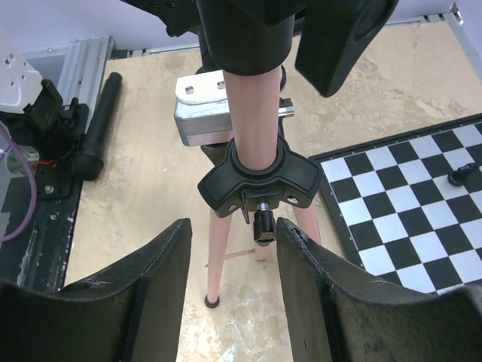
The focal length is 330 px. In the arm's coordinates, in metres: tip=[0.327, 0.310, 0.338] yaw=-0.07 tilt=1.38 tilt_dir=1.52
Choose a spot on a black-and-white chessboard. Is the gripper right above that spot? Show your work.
Black-and-white chessboard: pixel (440, 237)
Going straight down, the gripper lands at: (252, 338)
Error right in the image ≈ 0.255 m
Error up in the image ≈ 0.115 m
Image right, in the arm's axes = (cos(yaw), sin(yaw)) = (cos(-0.07), sin(-0.07)) = (0.998, -0.070)
Image up, in the arm's axes = (-sin(yaw), cos(yaw)) = (0.070, 0.998)
Move = error right × image right + error up × image up = 0.255 × (0.998, -0.070) + 0.115 × (0.070, 0.998) = (0.263, 0.097) m
New position = tip + move = (0.327, 0.310) + (0.263, 0.097) = (0.590, 0.407) m
Distance to move = √(0.263² + 0.097²) = 0.280 m
Lined up (within 0.02 m)? 0.280 ≥ 0.02, so no
